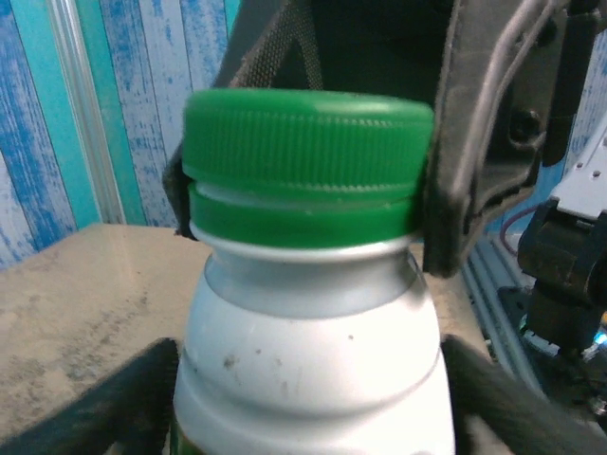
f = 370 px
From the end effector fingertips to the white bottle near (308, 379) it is 0.04 meters.
